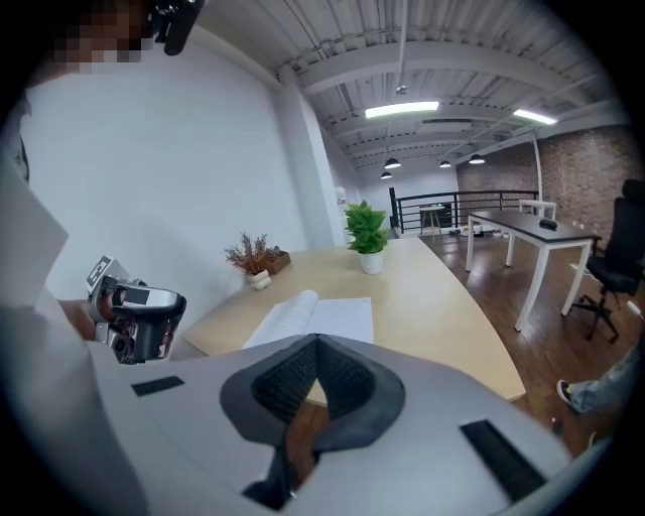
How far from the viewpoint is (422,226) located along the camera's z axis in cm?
296.1

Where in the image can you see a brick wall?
(575, 166)

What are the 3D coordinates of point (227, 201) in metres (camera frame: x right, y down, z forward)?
(-0.541, -0.344, 0.776)

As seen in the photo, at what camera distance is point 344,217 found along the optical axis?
2299 millimetres

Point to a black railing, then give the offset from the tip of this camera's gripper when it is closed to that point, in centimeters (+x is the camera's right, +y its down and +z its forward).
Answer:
(455, 206), offset (308.8, -128.5, 259.4)

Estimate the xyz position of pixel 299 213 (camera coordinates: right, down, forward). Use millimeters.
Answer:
(-214, -492, 1552)

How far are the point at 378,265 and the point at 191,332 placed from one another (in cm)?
81.4

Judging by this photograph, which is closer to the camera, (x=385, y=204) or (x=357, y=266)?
(x=357, y=266)

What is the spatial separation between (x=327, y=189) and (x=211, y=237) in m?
1.350

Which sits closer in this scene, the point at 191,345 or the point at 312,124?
the point at 191,345

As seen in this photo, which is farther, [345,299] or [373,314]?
[345,299]

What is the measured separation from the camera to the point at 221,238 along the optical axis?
73.5 cm

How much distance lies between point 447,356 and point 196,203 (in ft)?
3.454

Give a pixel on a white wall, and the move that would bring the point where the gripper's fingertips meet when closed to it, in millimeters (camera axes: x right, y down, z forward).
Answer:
[201,170], offset (-617, -521, 504)

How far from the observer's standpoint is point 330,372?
0.287 ft

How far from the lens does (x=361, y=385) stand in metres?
0.064

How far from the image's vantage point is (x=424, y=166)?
4.092m

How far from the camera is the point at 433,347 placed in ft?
0.814

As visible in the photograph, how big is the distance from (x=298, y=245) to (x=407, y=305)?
1.208m

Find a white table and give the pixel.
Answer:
[524,230]

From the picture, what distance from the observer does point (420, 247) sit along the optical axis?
0.740m

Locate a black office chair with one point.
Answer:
(617, 263)
